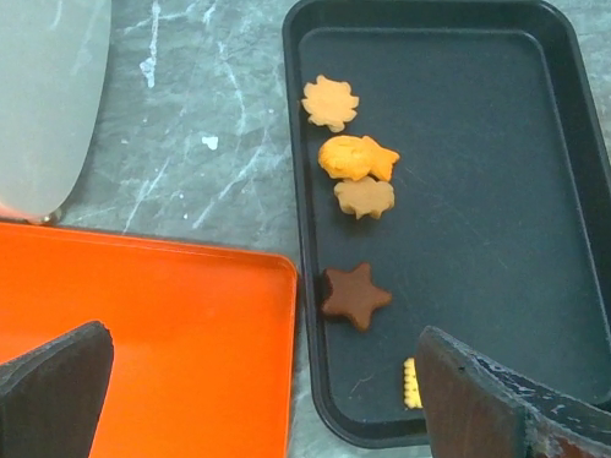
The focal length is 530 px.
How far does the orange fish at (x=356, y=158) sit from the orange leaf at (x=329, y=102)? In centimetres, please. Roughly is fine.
Roughly 5 cm in a straight line.
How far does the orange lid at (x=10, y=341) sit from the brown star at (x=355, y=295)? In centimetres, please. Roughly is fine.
Roughly 23 cm in a straight line.
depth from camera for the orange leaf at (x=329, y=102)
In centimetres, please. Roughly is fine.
I'd estimate 40 cm.
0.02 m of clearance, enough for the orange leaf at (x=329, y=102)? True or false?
false
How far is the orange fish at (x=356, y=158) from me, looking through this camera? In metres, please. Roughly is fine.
Estimated at 0.38 m.
